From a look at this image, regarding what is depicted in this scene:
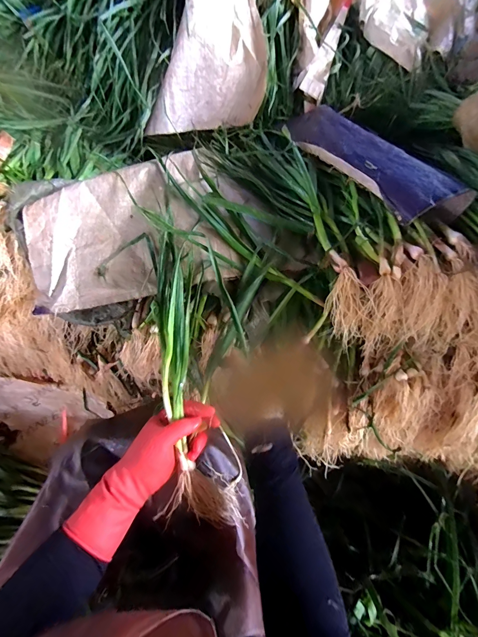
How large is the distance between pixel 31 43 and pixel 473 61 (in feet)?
3.607

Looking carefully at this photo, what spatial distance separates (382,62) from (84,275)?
2.920 ft

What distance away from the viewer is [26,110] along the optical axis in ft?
2.674

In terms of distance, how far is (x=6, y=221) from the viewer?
0.554 meters

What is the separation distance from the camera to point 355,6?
33.15 inches

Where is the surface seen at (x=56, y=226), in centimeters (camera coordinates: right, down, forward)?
(-34.0, -17.2, 57.3)

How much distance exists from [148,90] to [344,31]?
1.739 ft

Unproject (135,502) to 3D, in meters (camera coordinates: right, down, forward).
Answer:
(-0.126, 0.224, 0.376)

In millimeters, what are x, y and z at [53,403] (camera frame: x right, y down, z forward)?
(-475, 218, 790)

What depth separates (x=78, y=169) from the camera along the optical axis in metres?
0.697

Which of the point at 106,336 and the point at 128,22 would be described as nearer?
the point at 106,336

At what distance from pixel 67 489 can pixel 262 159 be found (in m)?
0.700

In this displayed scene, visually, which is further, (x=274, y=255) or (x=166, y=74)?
(x=166, y=74)

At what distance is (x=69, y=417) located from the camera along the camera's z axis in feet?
2.621

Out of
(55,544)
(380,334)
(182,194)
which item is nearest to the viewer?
(55,544)

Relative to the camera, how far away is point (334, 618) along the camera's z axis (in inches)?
11.81

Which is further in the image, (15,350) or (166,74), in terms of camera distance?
(166,74)

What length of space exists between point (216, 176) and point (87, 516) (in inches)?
24.46

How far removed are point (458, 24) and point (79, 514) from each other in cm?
130.2

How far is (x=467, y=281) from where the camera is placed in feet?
1.406

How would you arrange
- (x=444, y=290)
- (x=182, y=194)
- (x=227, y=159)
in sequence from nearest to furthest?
(x=444, y=290), (x=182, y=194), (x=227, y=159)

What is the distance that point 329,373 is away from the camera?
1.617ft

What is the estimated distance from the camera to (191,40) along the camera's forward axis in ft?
2.385
